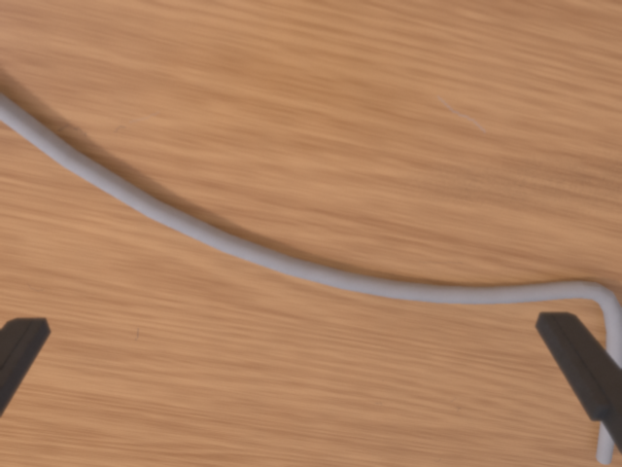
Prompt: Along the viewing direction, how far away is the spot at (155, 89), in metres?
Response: 0.135 metres

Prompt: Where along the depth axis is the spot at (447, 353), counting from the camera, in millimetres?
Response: 185 millimetres

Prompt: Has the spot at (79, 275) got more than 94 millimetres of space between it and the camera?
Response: yes

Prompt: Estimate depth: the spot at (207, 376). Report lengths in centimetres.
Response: 18.9 centimetres

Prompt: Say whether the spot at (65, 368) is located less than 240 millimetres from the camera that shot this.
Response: yes

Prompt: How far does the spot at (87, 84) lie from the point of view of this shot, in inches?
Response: 5.3 inches

